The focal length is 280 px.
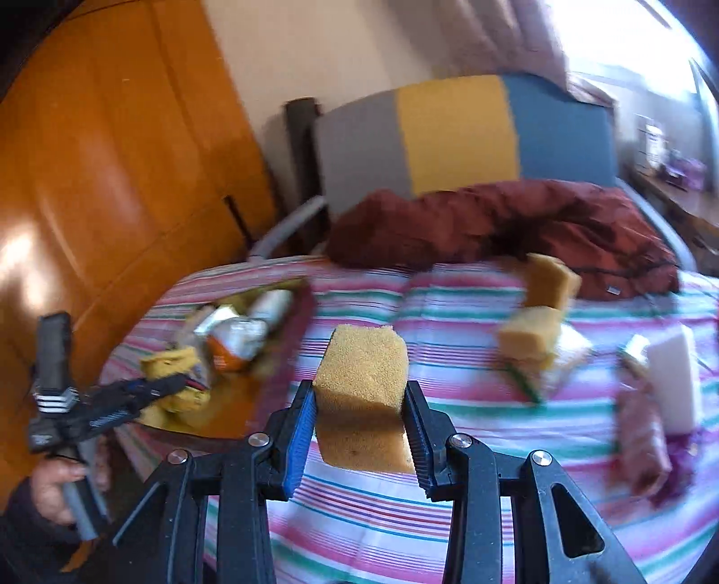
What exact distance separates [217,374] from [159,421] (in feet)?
0.396

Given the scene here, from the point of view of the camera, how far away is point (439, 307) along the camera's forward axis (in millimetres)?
360

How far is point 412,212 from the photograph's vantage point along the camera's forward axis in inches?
15.50

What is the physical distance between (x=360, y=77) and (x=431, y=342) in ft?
3.815

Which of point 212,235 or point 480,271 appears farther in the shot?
point 212,235

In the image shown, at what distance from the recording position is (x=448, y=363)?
290mm

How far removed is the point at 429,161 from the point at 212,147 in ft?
3.381

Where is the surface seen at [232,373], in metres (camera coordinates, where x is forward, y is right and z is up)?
(0.381, -0.190, -0.086)

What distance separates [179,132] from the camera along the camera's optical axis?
85.8 cm

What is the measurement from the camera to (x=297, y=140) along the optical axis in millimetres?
1038

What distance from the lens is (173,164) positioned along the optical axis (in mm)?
890

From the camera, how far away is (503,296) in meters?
0.339

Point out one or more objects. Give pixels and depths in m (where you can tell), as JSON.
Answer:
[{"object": "sponge", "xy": [361, 395], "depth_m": 0.111}, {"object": "striped bedspread", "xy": [449, 502]}]

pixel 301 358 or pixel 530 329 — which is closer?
pixel 530 329

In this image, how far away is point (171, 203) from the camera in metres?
0.943

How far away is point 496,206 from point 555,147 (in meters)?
0.616

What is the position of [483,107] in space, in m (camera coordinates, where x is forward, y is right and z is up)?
(0.636, 0.406, 0.673)

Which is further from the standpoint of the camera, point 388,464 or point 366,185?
point 366,185
